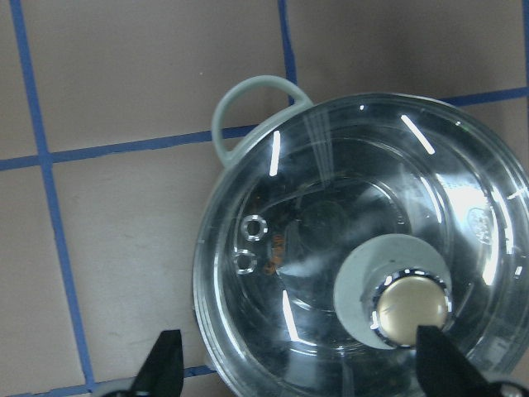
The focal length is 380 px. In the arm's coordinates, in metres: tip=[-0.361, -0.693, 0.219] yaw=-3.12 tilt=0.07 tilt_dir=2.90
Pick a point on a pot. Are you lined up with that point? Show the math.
Pot: at (322, 270)
Going straight down, the gripper lands at: (267, 242)
Gap right in the picture ≈ 0.050 m
Gap up in the picture ≈ -0.030 m
Picture right, in the arm's axes = (cos(yaw), sin(yaw)) = (cos(-3.12), sin(-3.12)) = (-1.000, -0.022)
Picture up, in the arm's axes = (-sin(yaw), cos(yaw)) = (0.022, -1.000)
Move = gap right × picture right + gap up × picture up = 0.050 × (-1.000, -0.022) + (-0.030) × (0.022, -1.000) = (-0.051, 0.029) m
Target = tip + move = (-0.361, -0.693) + (-0.051, 0.029) = (-0.412, -0.664) m
Distance to move = √((-0.051)² + 0.029²) = 0.059 m
Lined up (within 0.02 m)? 0.059 ≥ 0.02, so no
